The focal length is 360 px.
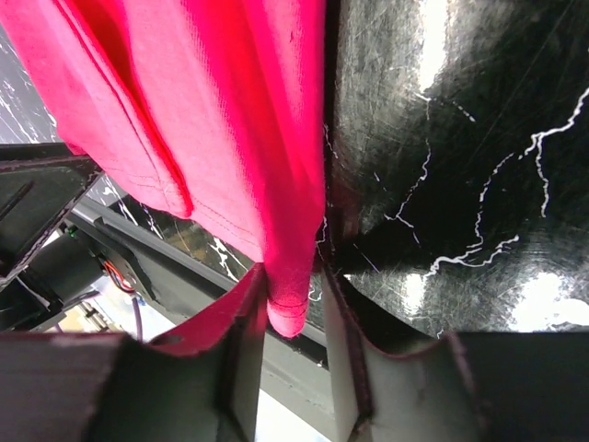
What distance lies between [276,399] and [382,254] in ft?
0.837

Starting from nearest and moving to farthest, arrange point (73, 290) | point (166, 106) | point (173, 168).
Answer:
point (166, 106), point (173, 168), point (73, 290)

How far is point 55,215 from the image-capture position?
0.204 meters

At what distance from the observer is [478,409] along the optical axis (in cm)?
3.0

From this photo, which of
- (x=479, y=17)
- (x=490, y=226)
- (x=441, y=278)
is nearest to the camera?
(x=479, y=17)

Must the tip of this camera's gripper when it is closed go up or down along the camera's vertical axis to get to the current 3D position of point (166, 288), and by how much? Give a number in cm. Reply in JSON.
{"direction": "down", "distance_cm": 4.1}

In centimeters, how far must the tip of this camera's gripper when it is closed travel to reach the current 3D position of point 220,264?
9.0

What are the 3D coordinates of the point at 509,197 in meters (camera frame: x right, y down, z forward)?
(0.050, -0.007, 0.085)

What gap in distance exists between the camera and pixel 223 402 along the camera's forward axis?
0.062 m

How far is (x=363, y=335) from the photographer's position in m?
0.077

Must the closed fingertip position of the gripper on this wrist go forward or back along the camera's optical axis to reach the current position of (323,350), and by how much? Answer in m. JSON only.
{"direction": "forward", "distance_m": 0.066}

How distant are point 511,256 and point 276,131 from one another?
0.072m

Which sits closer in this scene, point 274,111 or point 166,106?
point 274,111

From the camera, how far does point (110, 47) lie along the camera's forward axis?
0.129 metres

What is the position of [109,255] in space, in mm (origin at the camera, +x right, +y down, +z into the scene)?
(-196, 32, 374)

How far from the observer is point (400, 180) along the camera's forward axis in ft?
0.335

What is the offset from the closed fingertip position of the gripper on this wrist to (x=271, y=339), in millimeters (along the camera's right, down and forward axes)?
(-17, 58, 96)

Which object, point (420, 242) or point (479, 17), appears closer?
point (479, 17)

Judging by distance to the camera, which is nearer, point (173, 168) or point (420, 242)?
point (420, 242)

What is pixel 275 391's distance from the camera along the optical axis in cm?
31.5

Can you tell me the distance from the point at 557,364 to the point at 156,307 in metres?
0.427

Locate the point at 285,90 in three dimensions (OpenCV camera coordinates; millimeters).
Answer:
(-3, -36, 96)

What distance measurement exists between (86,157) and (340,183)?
0.162m

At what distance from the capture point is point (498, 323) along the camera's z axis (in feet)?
0.365

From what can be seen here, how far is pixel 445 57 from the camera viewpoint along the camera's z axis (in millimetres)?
76

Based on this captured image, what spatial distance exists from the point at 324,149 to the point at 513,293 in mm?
69

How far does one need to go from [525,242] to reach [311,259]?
0.223 ft
